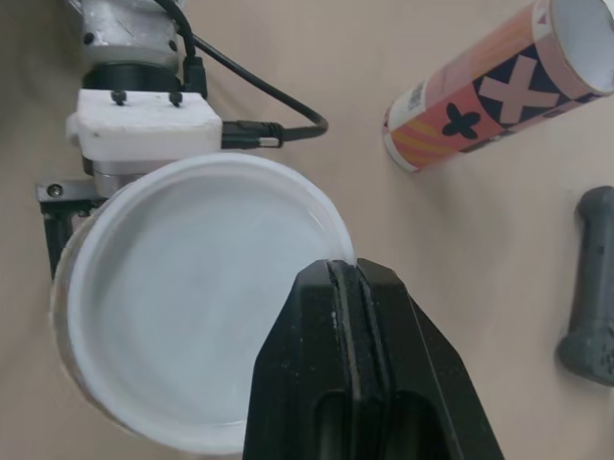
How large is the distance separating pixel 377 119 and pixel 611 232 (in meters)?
0.309

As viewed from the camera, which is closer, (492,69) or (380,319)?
(380,319)

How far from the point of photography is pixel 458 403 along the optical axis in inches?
2.24

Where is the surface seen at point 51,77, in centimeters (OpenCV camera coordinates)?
(-15.0, -8.9, 23.1)

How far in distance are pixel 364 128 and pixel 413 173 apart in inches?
2.38

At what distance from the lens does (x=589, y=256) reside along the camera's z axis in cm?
43.7

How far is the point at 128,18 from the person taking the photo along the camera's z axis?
18.7 centimetres

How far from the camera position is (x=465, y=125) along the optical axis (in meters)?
0.271

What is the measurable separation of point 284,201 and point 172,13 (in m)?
0.151

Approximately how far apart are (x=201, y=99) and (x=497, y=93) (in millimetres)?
183

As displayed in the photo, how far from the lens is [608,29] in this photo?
0.752ft

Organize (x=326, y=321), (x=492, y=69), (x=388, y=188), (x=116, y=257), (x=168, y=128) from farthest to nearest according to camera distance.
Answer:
(x=388, y=188), (x=492, y=69), (x=168, y=128), (x=116, y=257), (x=326, y=321)

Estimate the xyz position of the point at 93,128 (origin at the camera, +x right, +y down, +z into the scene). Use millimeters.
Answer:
(-72, -35, 134)

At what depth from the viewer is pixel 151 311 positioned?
0.098 meters

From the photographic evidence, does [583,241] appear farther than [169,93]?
Yes

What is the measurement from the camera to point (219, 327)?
10.5 cm

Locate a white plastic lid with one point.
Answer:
[198,293]

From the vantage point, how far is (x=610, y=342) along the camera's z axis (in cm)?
39.9
